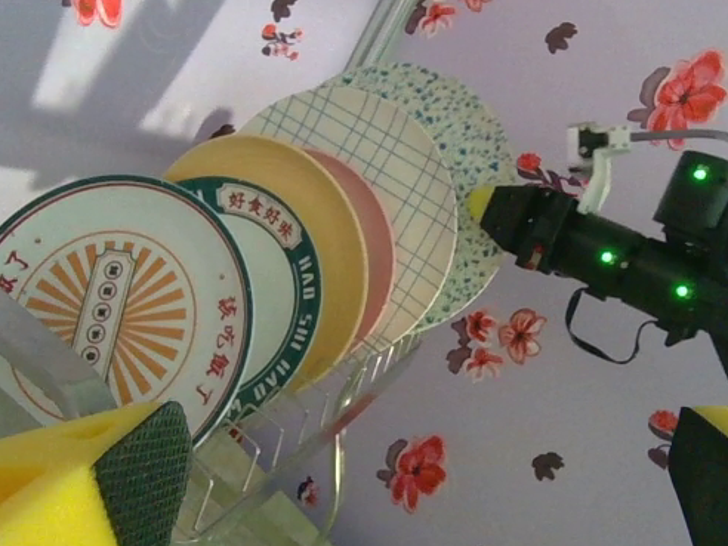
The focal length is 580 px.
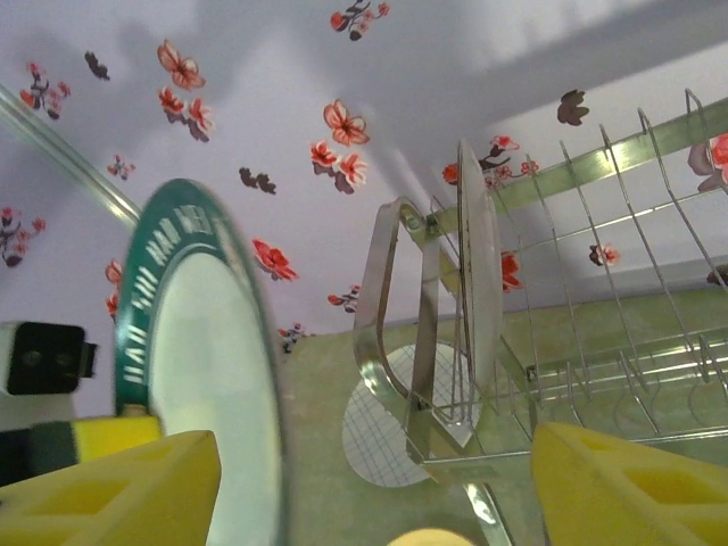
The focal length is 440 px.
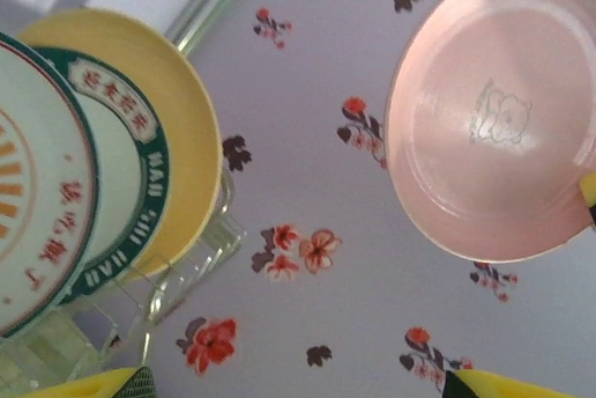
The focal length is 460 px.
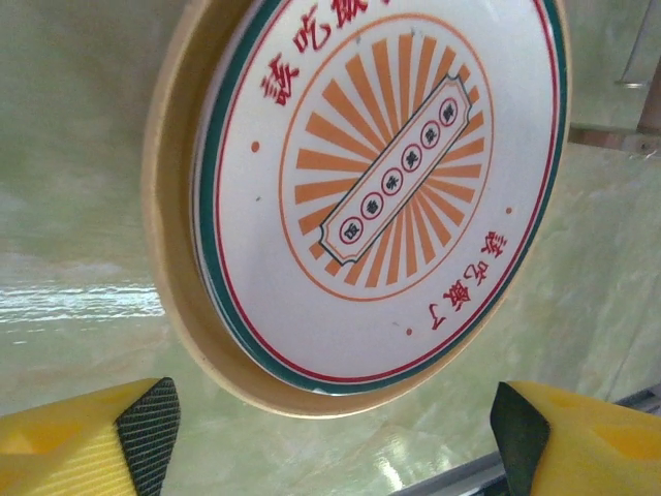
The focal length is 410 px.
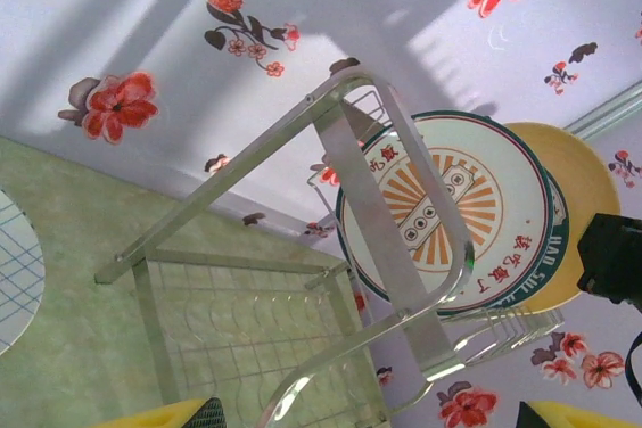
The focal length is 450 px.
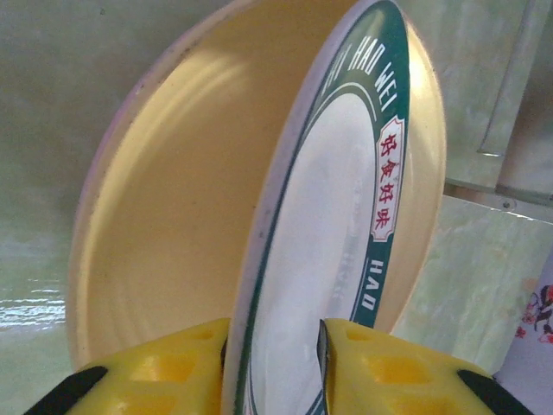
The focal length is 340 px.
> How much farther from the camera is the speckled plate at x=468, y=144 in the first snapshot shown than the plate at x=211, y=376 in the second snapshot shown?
33.4 cm.
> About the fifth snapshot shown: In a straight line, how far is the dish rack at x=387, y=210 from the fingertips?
25.9 cm.
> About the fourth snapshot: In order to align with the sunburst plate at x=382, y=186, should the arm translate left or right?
Right.
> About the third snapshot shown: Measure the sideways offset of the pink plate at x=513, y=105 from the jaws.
Right: 14.8 cm.
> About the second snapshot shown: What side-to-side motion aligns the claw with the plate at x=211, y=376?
Left: 6.8 cm.
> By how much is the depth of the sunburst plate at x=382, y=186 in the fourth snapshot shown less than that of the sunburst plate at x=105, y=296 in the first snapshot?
18.6 cm.
